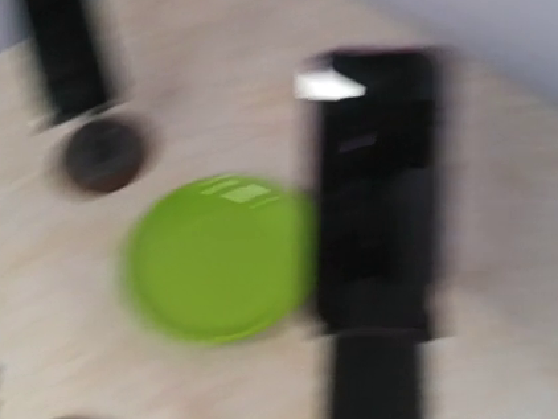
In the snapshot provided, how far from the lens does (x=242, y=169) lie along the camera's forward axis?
1.890ft

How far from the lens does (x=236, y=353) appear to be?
47.3cm

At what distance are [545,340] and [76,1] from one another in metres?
0.443

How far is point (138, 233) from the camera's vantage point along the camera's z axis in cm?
52.4

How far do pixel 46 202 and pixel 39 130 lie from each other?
99mm

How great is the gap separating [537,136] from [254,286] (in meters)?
0.277

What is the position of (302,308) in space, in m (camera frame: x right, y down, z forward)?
(0.017, 0.071, 0.479)

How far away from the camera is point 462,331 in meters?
0.465

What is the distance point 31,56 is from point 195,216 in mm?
189

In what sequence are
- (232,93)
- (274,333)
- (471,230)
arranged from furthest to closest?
(232,93)
(471,230)
(274,333)

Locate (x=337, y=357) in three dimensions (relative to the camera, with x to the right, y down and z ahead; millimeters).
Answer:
(41, 102, 458)

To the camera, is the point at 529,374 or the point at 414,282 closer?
the point at 414,282

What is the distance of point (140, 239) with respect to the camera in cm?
52.2

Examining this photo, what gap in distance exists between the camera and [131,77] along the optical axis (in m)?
0.670

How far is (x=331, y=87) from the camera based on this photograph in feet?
1.068

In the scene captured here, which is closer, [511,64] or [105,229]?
[105,229]

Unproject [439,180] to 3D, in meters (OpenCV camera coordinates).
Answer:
(0.079, -0.014, 0.329)

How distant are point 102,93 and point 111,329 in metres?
0.191

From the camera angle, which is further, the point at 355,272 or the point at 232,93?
the point at 232,93

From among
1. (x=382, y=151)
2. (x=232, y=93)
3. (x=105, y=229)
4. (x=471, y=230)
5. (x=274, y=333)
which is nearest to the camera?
(x=382, y=151)

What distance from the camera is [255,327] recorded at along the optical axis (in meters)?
0.467

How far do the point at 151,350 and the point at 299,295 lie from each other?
11.5cm

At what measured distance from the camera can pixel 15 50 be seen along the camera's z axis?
72.8 centimetres
